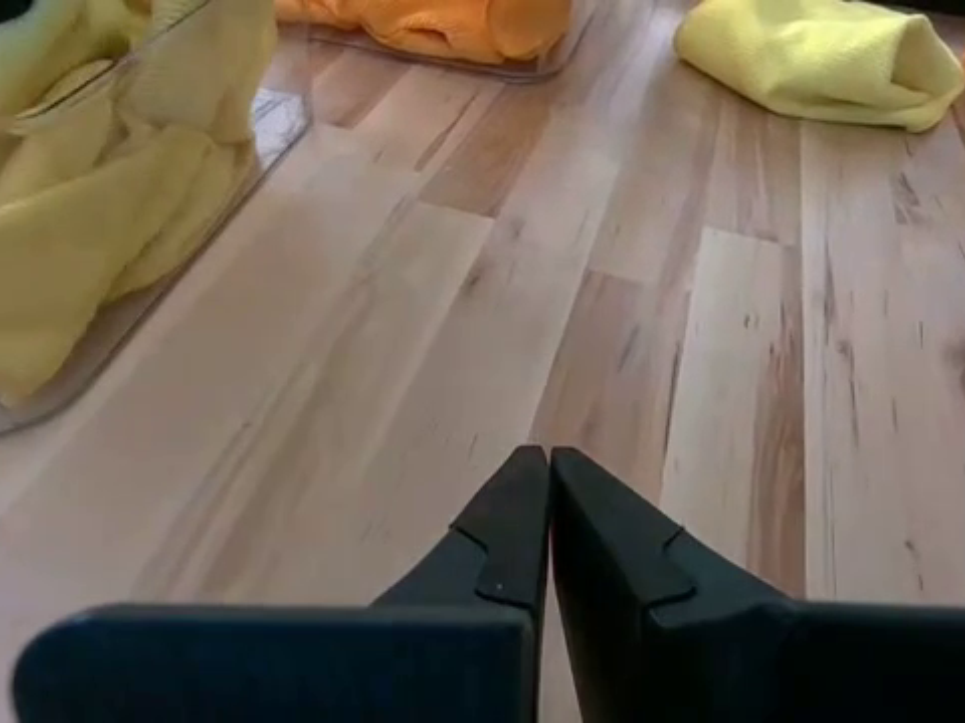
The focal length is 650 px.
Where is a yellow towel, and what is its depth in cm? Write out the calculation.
Pixel: (839, 61)
Edge pixels: (677, 43), (963, 74)
Apparent span = sqrt((963 - 677)**2 + (74 - 43)**2) = 288 px
Actual span ~ 15.8 cm
Depth = focal length * actual span / apparent span = 650 * 15.8 / 288 = 35.7 cm
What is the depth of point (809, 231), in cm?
29.4
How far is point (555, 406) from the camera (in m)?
0.218
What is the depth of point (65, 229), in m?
0.199
